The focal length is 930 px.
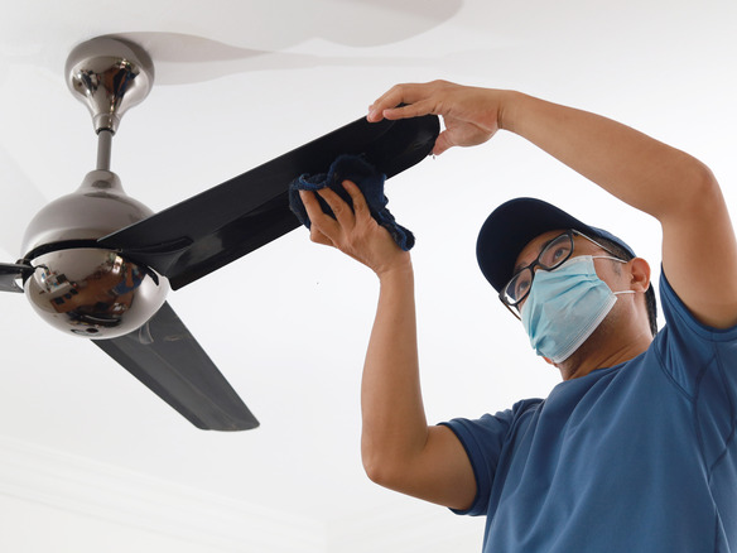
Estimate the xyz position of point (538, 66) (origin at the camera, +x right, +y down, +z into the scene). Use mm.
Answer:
(343, -424, 1867)

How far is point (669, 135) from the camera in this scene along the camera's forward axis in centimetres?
209

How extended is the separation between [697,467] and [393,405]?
43 cm

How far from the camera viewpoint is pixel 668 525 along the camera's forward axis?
1025 mm

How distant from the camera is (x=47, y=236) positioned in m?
1.47

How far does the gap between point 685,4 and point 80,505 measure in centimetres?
290

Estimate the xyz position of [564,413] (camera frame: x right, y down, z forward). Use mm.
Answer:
(272, 190, 1281)

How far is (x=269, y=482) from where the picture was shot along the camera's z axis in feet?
12.3

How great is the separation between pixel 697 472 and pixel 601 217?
4.47 ft

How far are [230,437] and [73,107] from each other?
5.73ft

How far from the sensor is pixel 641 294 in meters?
1.57

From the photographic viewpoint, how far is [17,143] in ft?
6.65

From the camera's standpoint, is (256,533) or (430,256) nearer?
(430,256)

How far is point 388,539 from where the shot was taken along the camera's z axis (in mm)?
3976

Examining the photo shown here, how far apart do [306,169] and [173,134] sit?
0.86 metres

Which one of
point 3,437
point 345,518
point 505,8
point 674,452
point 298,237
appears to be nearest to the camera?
point 674,452

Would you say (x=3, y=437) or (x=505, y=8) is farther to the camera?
(x=3, y=437)

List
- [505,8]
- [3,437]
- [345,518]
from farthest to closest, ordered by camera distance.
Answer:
[345,518] > [3,437] > [505,8]

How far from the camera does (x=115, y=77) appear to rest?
70.4 inches

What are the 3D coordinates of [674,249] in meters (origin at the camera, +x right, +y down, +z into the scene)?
(0.35, -0.03, 1.07)

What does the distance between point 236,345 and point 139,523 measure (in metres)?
1.32

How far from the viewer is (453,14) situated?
1.73 m
